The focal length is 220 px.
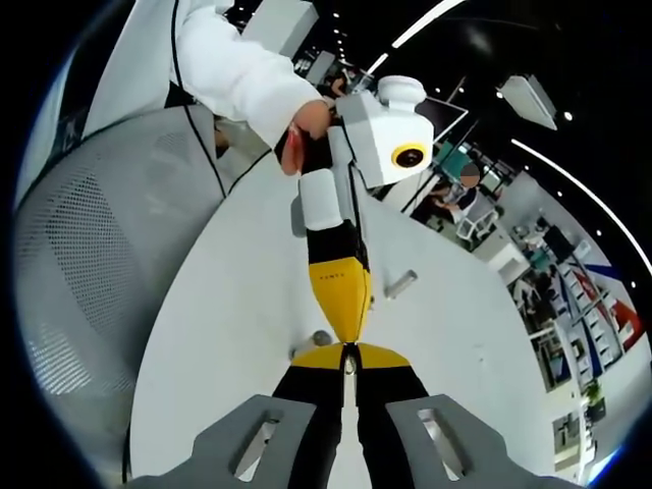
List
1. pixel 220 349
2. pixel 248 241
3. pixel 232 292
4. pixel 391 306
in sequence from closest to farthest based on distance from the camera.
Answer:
1. pixel 220 349
2. pixel 232 292
3. pixel 248 241
4. pixel 391 306

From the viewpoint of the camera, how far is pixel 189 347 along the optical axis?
0.534 feet

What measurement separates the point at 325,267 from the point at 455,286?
539 millimetres

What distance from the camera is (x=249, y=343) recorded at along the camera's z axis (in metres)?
0.203

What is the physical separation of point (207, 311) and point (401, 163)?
24.2 cm

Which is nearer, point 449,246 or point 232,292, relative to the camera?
point 232,292

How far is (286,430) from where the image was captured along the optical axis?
0.043m

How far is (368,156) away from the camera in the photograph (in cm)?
14.9

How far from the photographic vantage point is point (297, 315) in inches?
10.20

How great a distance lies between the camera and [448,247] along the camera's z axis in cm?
70.6

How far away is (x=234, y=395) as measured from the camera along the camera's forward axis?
15.6 centimetres

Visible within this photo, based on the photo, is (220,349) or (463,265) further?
(463,265)

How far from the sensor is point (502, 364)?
40.0 cm

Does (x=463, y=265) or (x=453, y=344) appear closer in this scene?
(x=453, y=344)

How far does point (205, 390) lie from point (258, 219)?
26.8 cm

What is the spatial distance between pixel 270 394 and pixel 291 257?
7.85 inches

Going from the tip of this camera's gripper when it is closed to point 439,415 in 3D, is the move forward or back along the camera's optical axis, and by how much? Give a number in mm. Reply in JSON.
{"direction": "back", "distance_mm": 80}

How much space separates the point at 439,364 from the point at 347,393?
0.635ft

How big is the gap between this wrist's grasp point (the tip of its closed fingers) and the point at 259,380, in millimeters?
125

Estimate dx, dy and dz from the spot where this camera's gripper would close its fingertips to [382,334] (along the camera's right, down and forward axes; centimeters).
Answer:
(6.0, 6.7, 17.7)

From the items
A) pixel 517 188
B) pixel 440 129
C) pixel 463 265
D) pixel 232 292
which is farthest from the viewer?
pixel 517 188

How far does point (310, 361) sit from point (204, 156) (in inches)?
12.32

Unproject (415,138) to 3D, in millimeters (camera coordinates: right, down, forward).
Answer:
(54, -79, 134)

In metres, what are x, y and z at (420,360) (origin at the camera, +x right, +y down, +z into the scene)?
(0.129, 0.179, 0.297)

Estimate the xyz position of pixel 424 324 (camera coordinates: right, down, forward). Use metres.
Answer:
(0.157, 0.140, 0.363)

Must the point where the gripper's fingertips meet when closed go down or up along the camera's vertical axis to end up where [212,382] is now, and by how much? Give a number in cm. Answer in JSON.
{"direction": "down", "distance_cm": 6.8}

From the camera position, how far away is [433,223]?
93.98 inches
